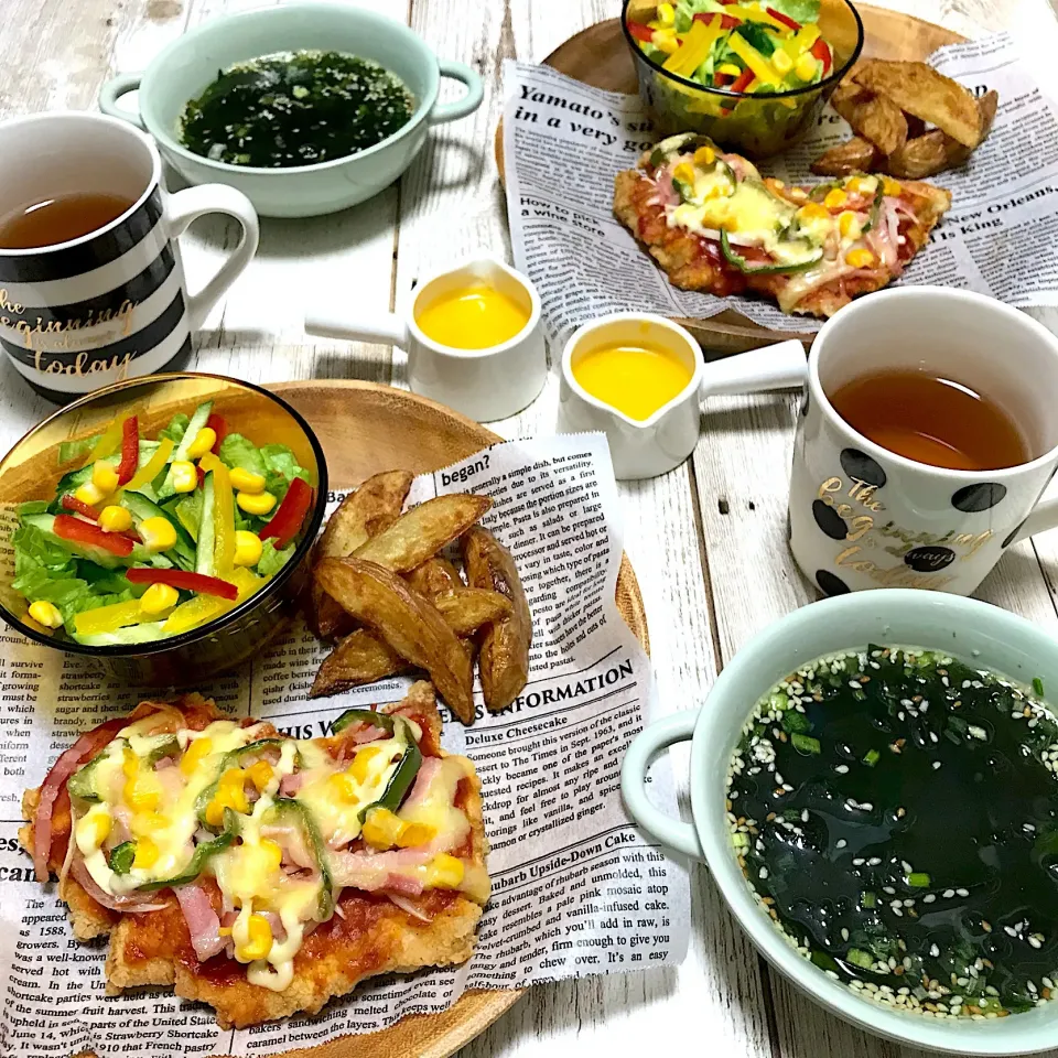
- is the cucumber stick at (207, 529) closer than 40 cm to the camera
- Nope.
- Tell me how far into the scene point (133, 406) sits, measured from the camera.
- 53.7 cm.
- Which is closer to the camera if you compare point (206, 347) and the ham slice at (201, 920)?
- The ham slice at (201, 920).
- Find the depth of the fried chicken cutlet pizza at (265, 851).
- 44.3 cm.
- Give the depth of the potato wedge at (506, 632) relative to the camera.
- 49.9 cm.
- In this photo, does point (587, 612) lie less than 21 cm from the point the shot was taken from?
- Nope.
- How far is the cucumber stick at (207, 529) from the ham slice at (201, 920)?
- 13.8 cm.
